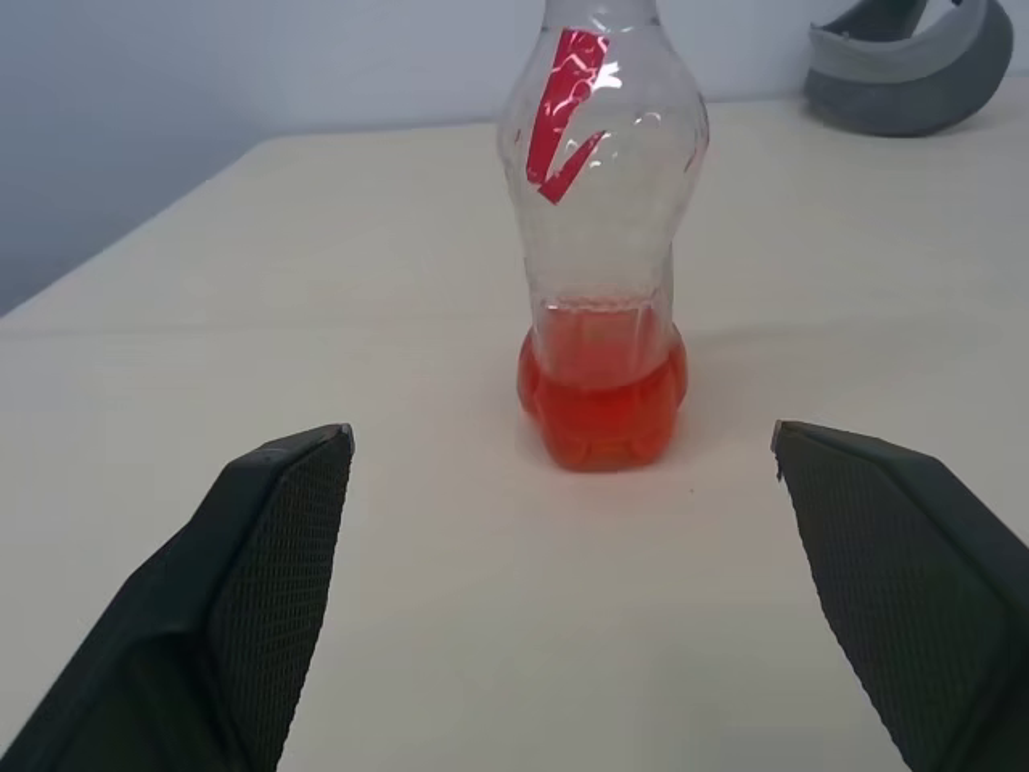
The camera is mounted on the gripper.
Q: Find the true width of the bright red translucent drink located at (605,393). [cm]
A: 6 centimetres
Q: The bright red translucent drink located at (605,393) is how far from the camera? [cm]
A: 20 centimetres
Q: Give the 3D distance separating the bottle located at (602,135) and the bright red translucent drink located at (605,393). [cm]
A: 8 centimetres
